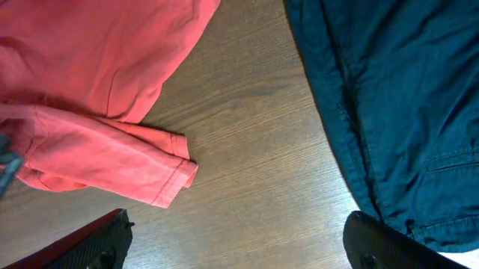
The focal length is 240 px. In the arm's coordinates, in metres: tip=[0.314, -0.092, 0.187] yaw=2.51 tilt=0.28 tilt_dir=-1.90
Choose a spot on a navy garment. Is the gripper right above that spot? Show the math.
Navy garment: pixel (390, 49)
Going straight down, the gripper lands at: (252, 137)
Error right in the image ≈ 0.137 m
Error up in the image ≈ 0.095 m
Image right, in the arm's axes = (cos(yaw), sin(yaw)) = (cos(2.51), sin(2.51)) = (-0.807, 0.590)
Image up, in the arm's axes = (-sin(yaw), cos(yaw)) = (-0.590, -0.807)
Move = error right × image right + error up × image up = 0.137 × (-0.807, 0.590) + 0.095 × (-0.590, -0.807) = (-0.167, 0.004) m
Target = tip + move = (0.314, -0.092) + (-0.167, 0.004) = (0.147, -0.088) m
Distance to move = √((-0.167)² + 0.004²) = 0.167 m
Lined up (within 0.02 m)? 0.167 ≥ 0.02, so no
